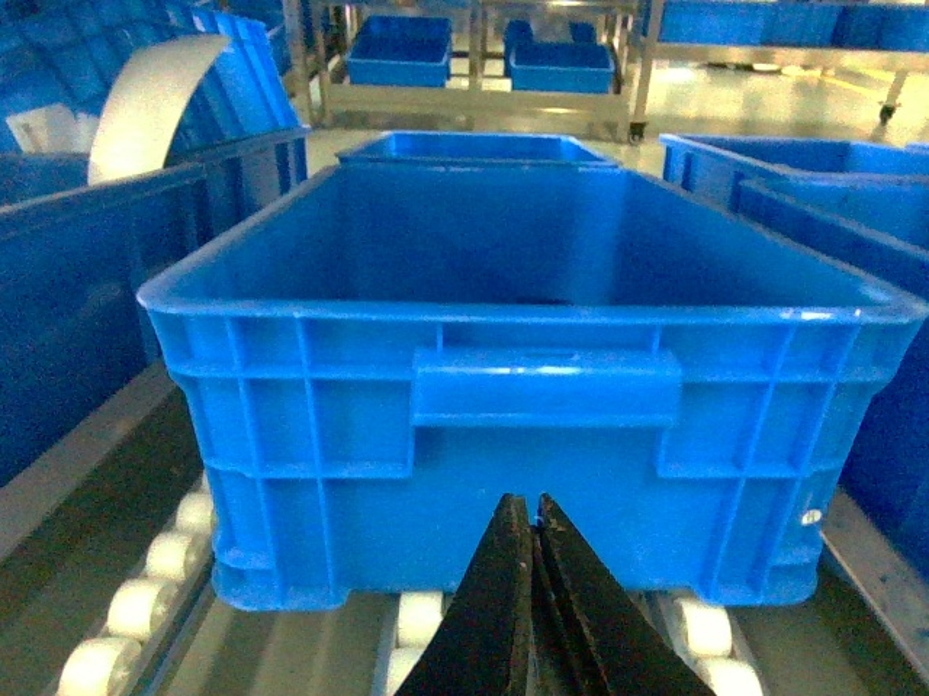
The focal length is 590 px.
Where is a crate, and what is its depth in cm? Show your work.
Location: (411, 354)
Endpoints: (183, 389), (888, 379)
Apparent size = sqrt((888 - 183)^2 + (389 - 379)^2) = 705 px
True size: about 29.3 cm
Depth = focal length * true size / apparent size = 590 * 29.3 / 705 = 24.5 cm
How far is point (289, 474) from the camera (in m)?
0.248
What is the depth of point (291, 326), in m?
0.220
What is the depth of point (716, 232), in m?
0.402
